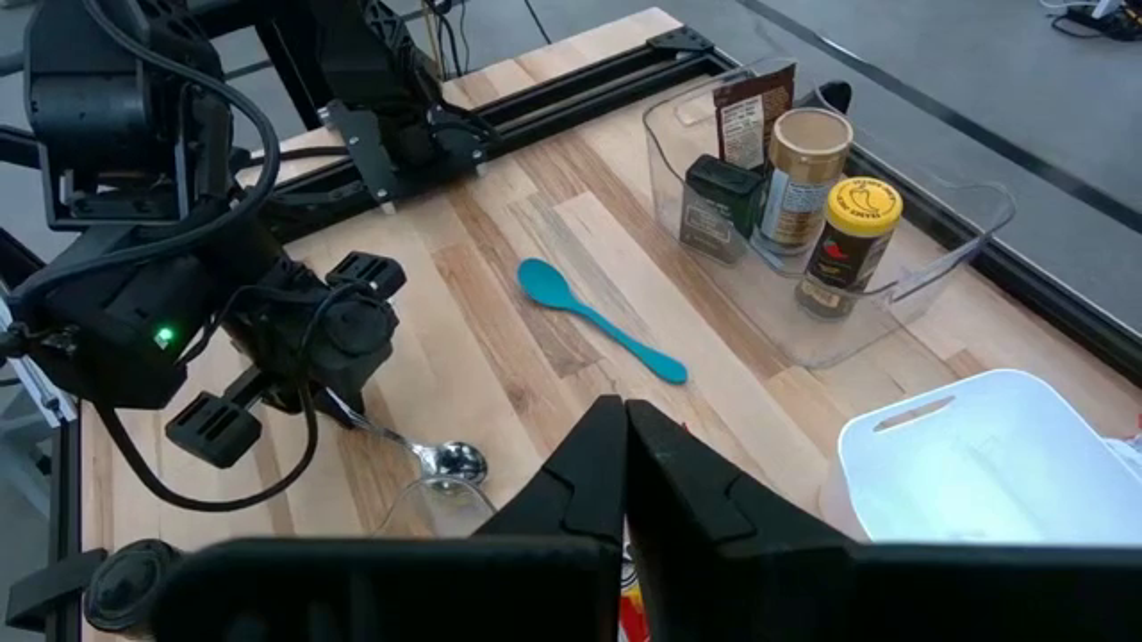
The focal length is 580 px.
The yellow-lidded jar near (866,204) — how wide is it in reality?
Answer: 46mm
How long is the yellow-lidded jar near (866,204) please?
Answer: 114mm
Tell me how far into the scene the blue spoon sits, measured from the camera.
Answer: 516mm
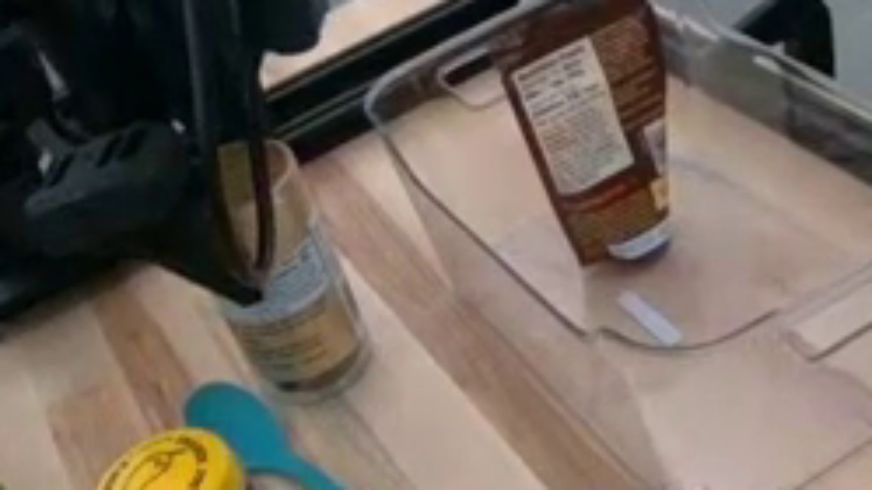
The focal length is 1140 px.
How long is the brown food packet near (579,50) please?
Answer: 128mm
Tell me how far into the scene the brown food packet near (579,50) sits, measured from the camera.
Answer: 514mm
